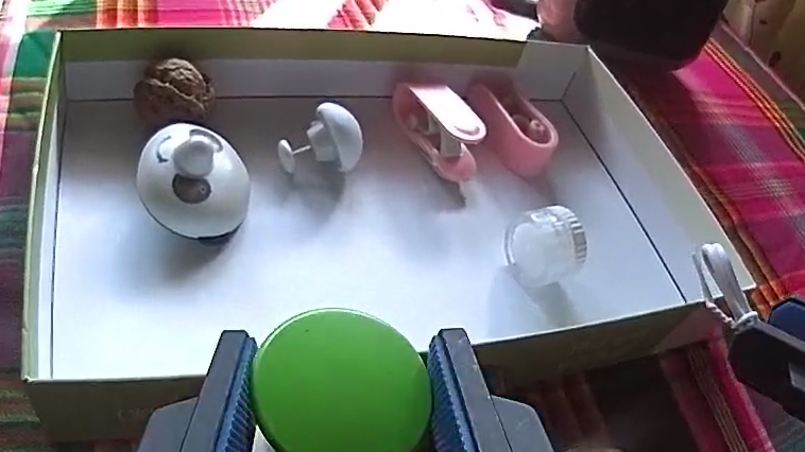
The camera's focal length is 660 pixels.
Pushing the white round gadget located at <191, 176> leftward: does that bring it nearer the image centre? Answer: no
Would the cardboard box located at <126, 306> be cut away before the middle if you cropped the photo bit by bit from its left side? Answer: yes
